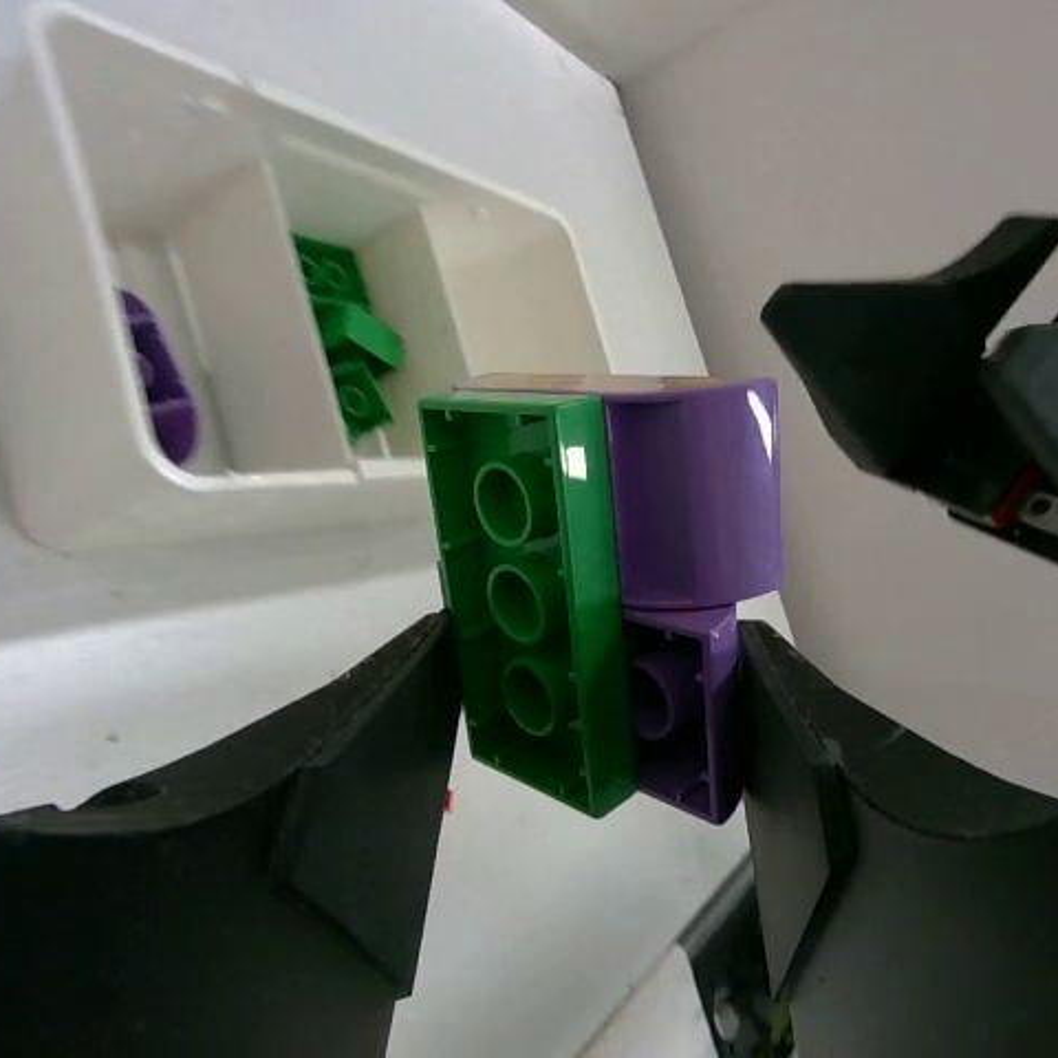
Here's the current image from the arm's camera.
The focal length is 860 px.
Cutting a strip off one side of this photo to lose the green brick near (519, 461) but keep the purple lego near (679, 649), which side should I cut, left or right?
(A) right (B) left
(B)
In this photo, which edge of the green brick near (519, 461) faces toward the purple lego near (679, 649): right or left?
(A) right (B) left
(A)
